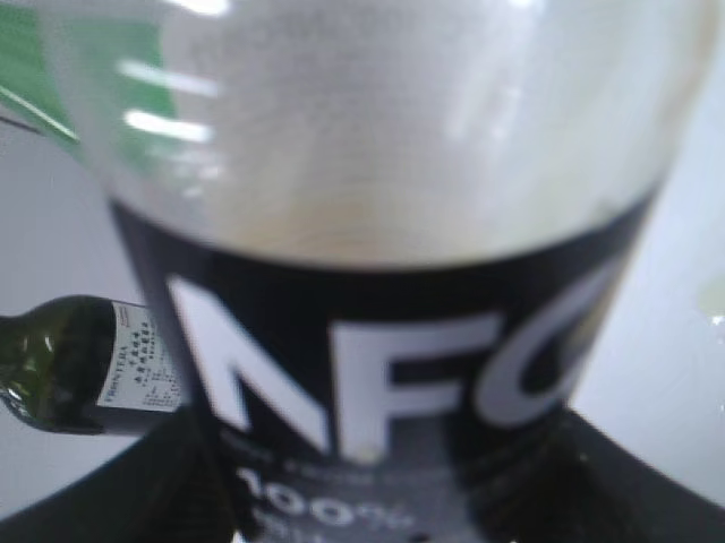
**Determine the distance from the spot at pixel [85, 343] to the spot at pixel [648, 296]. In millimetres, please.**
221 mm.

**Of the spot at pixel [604, 483] and the spot at pixel [168, 405], which lies nearer to the camera?**
The spot at pixel [604, 483].

**Which is more close to camera, the spot at pixel [689, 432] or the spot at pixel [9, 470]?**
The spot at pixel [689, 432].

**The spot at pixel [698, 214] is how far from the spot at pixel [9, 470], in millimetres?**
517 mm.

**What distance separates the spot at pixel [604, 483] from the spot at pixel [168, 405], in millimetres?**
190 mm.

**Give me the range from the camera to the spot at pixel [698, 214]. In millimetres, please.**
214 mm.

**Report the depth value at the spot at pixel [648, 296]. In millimetres, please.**
218 mm.

